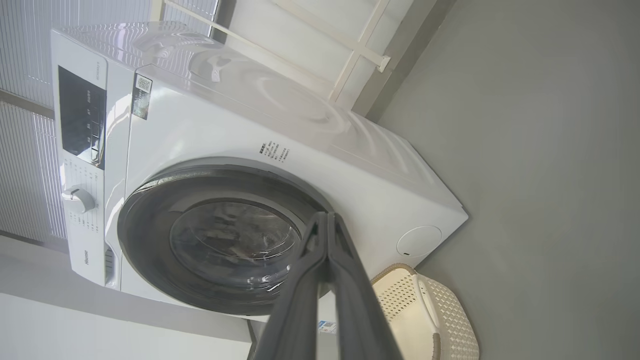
Query: If you stretched a string from pixel [535, 93] straight to pixel [281, 33], how long would it be? Round it. Say it as you would aloud.
Result: Thirty-five inches
Query: If you stretched a string from pixel [578, 281] straight to pixel [334, 119], how long would it be? Round it. Say it as you would aloud.
Result: Twenty inches
Query: If you stretched a string from pixel [224, 309] straight to pixel [85, 329], how long would it be? Round it. Say it as you would aloud.
Result: Fifty-eight inches
